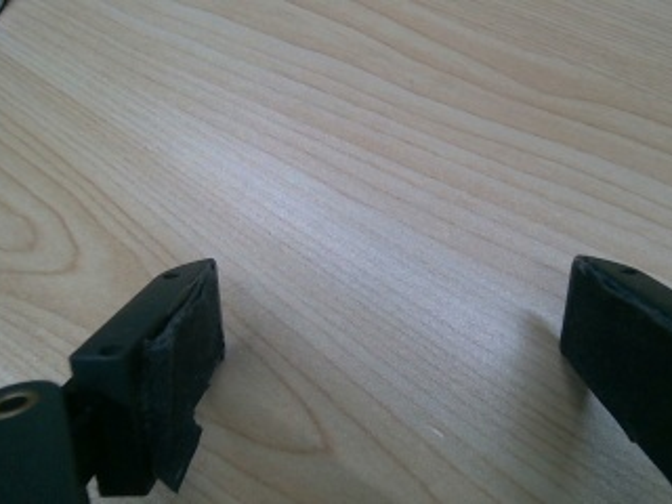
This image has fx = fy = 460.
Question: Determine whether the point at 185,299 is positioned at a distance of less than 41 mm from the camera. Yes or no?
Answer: No

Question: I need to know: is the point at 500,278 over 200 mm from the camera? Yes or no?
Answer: No

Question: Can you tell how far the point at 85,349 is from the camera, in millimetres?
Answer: 62 mm

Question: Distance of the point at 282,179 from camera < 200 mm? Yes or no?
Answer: Yes

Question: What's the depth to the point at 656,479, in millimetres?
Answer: 89 mm

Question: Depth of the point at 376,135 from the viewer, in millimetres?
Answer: 135 mm

